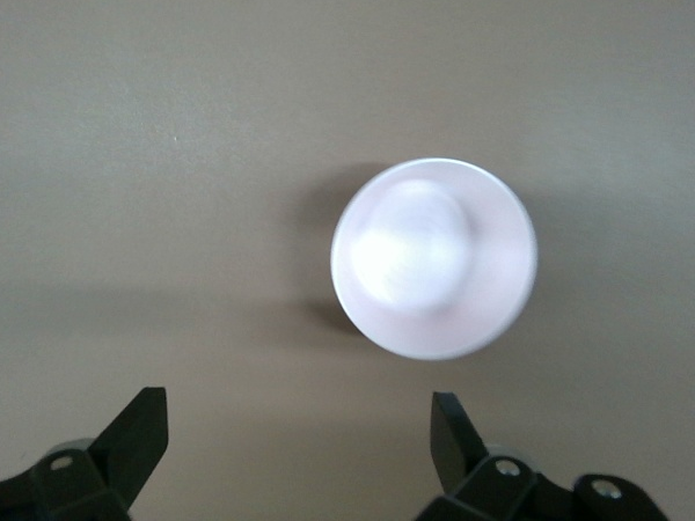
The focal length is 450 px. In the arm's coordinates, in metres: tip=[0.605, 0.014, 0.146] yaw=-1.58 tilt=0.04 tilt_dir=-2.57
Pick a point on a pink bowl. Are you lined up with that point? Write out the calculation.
Pink bowl: at (436, 259)
Spot straight below the gripper: (308, 311)
Error right in the picture ≈ 0.088 m
Error up in the picture ≈ 0.036 m
Picture right, in the arm's axes = (cos(yaw), sin(yaw)) = (cos(-1.58), sin(-1.58)) = (-0.009, -1.000)
Picture up, in the arm's axes = (-sin(yaw), cos(yaw)) = (1.000, -0.009)
Move = error right × picture right + error up × picture up = 0.088 × (-0.009, -1.000) + 0.036 × (1.000, -0.009) = (0.035, -0.088) m
Goal = tip + move = (0.605, 0.014) + (0.035, -0.088) = (0.640, -0.074) m
Length of the move = √(0.035² + (-0.088)²) = 0.095 m
Lined up (within 0.02 m)? 0.095 ≥ 0.02, so no
